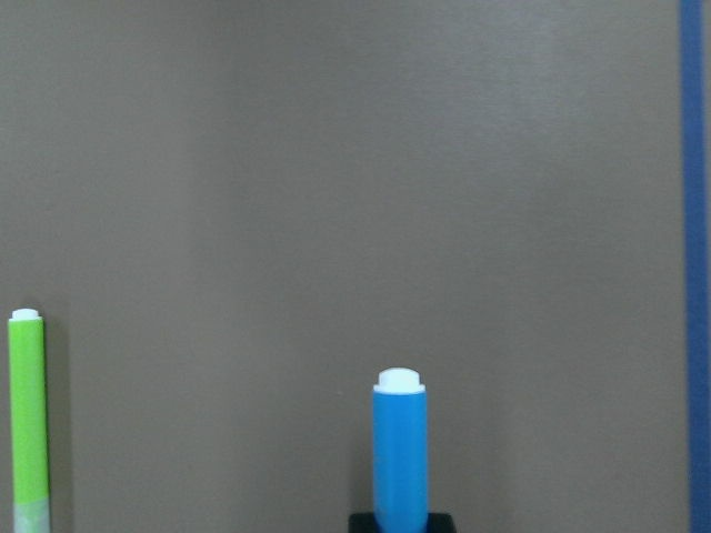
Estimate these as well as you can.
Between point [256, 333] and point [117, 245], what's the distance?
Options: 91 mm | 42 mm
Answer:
91 mm
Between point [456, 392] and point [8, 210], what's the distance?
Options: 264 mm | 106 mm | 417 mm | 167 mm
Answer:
264 mm
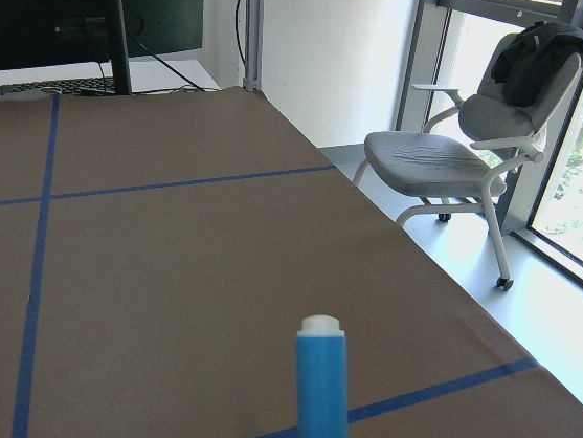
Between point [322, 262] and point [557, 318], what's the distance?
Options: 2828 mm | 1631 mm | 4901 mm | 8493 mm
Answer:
1631 mm
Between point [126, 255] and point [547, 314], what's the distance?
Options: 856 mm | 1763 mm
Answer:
1763 mm
